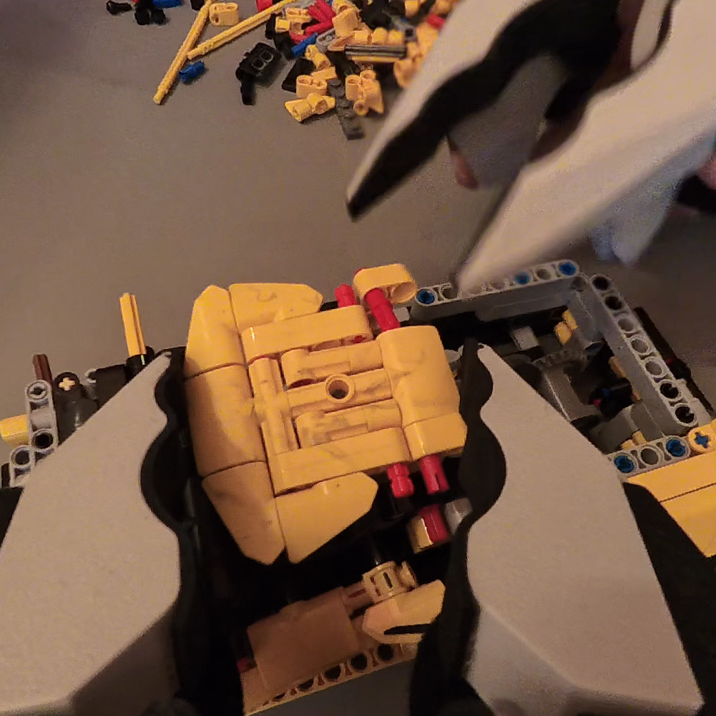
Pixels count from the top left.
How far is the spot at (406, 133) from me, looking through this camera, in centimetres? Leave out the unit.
15.7
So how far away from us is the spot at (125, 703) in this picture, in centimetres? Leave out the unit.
6.1
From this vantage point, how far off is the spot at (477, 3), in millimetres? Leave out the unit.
168
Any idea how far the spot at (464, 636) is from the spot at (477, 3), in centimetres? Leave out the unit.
16.4
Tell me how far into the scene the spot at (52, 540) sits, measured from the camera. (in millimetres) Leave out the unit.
76
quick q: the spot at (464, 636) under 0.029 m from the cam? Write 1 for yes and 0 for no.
0
